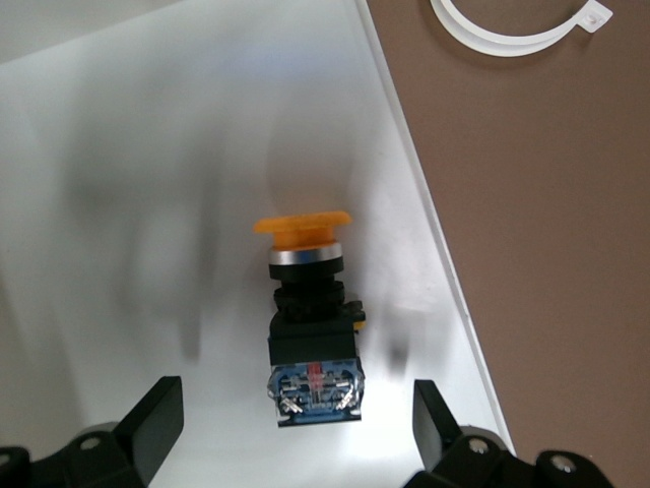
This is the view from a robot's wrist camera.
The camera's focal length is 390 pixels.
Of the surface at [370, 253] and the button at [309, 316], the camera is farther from the surface at [370, 253].
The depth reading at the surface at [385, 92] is 17.2 centimeters.
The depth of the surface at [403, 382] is 17.6 centimeters.
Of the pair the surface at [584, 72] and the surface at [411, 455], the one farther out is the surface at [584, 72].
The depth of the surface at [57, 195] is 17.7 centimeters.
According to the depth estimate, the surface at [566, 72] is 36.9 centimeters from the camera.
